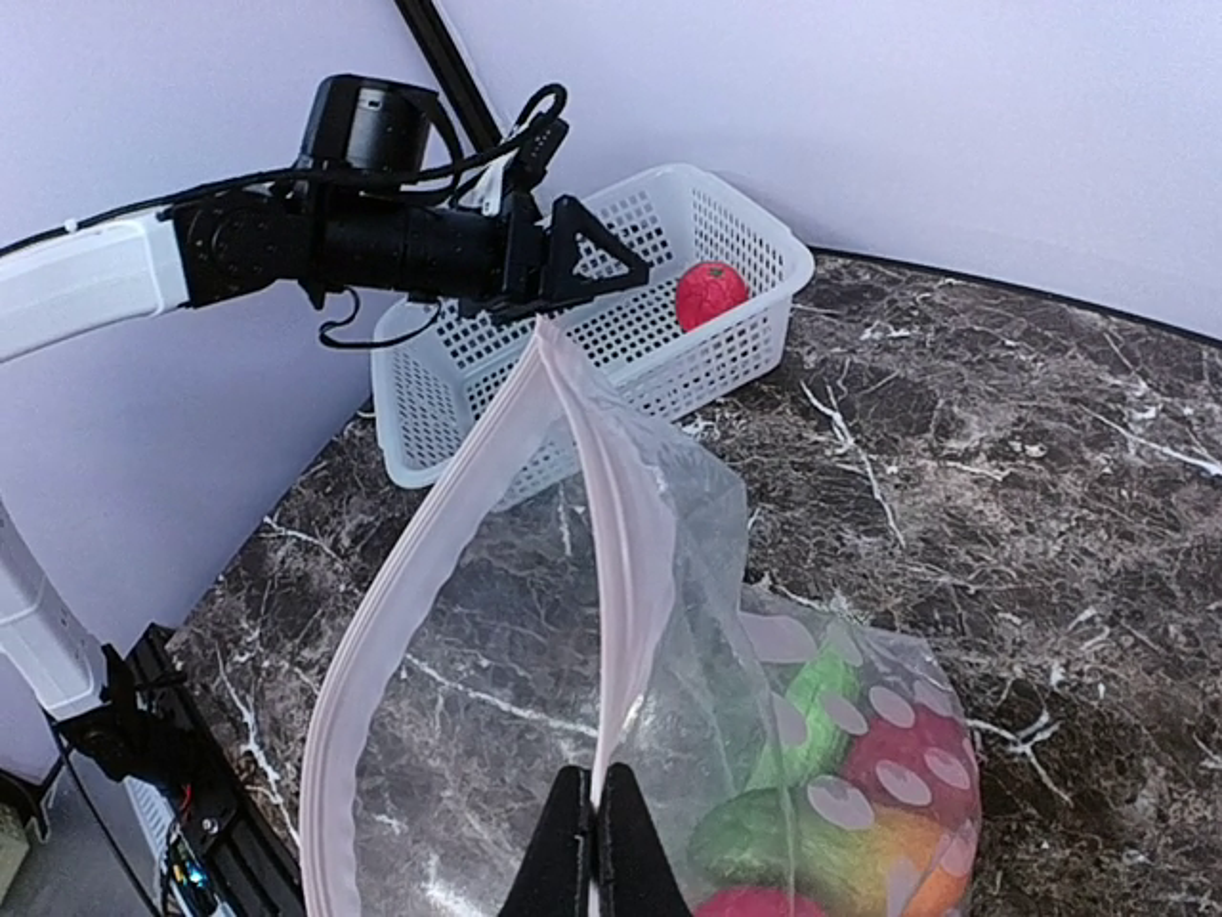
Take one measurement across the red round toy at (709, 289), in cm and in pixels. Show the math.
Physical size ≈ 5.9 cm
Edges: (677, 307), (737, 274)
Size in the image = sqrt((737 - 677)^2 + (307 - 274)^2) = 68 px
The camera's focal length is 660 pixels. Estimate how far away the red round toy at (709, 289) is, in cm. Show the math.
Depth = focal length * physical size / size in the image = 660 * 5.9 / 68 = 57.3 cm
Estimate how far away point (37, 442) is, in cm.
48.6
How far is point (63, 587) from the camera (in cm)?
53.5
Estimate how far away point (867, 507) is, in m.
0.419
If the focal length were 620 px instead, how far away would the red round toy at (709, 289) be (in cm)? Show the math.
Depth = focal length * physical size / size in the image = 620 * 5.9 / 68 = 53.8 cm
